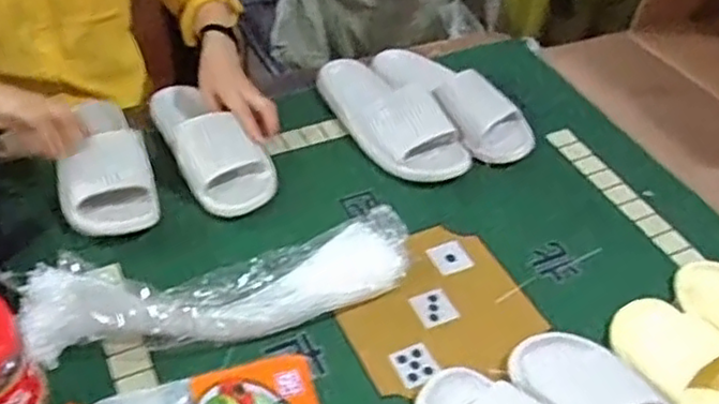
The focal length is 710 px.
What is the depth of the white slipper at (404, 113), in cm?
102.6
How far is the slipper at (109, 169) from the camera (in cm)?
92.4
